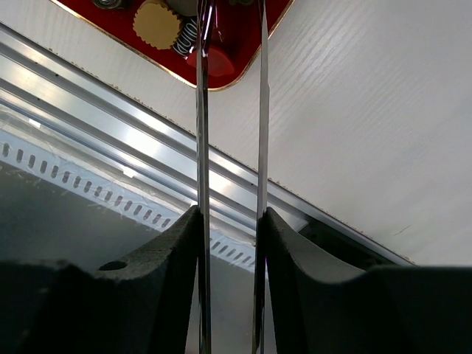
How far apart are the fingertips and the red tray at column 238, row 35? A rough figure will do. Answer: 12 cm
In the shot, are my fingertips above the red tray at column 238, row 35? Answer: no
